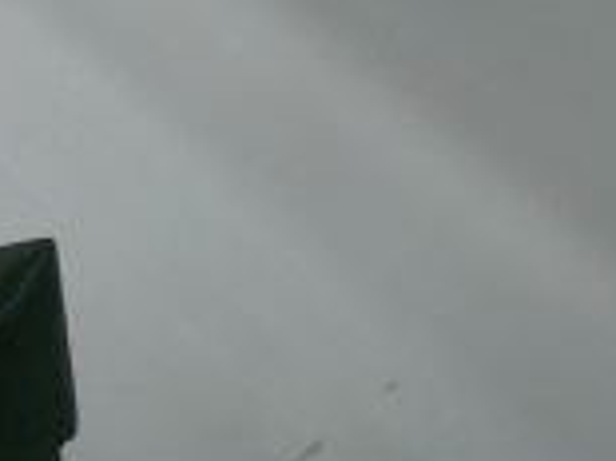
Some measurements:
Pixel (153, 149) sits 187 mm from the camera.
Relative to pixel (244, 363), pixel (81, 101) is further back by 30 mm.
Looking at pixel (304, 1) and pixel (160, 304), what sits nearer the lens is pixel (160, 304).
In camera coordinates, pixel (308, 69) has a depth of 194 mm.
